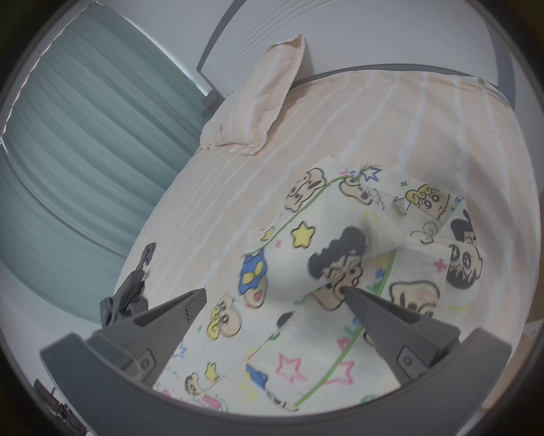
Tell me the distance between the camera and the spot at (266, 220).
20.7 cm.
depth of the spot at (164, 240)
43.6 cm.
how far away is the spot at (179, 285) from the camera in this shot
25.6 cm.
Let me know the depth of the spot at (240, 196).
27.7 cm.
